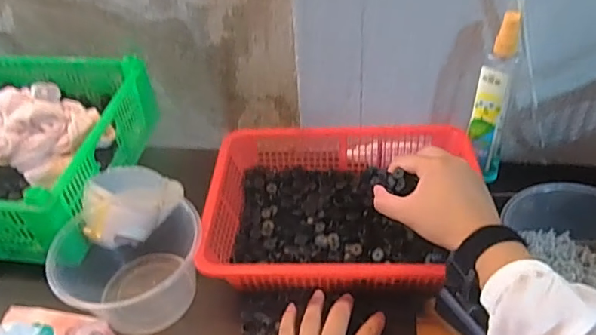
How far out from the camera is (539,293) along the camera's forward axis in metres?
0.347

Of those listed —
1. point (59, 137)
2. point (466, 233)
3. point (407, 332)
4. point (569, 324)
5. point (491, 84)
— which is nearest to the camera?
point (569, 324)

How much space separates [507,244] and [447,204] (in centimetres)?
6.2

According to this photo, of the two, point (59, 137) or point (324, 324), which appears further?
point (59, 137)

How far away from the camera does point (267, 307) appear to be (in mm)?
507

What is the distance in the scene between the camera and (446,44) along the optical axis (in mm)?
581

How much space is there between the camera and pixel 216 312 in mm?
521

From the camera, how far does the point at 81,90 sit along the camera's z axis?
2.453ft

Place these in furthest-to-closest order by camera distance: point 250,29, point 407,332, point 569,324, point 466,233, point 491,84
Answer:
point 250,29 → point 491,84 → point 407,332 → point 466,233 → point 569,324

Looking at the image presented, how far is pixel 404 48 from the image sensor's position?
0.597 m

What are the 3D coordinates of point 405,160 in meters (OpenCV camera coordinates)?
(0.106, -0.007, 0.493)

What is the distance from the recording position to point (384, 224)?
56.1 centimetres

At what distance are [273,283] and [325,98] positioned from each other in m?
0.265

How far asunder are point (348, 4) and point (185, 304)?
378mm

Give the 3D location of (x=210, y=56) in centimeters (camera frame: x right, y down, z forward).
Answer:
(-13.4, -16.9, 76.2)

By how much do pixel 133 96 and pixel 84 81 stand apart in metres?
0.105

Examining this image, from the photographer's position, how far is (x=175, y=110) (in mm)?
838

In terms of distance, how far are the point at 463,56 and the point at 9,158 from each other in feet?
1.829

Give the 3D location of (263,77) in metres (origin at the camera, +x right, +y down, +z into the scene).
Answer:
(-0.053, -0.139, 0.772)

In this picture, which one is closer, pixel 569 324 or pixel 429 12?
pixel 569 324

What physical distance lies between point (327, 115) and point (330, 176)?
0.304 feet

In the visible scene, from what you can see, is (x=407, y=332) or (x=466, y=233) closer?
(x=466, y=233)

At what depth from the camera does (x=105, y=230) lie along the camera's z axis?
551 mm
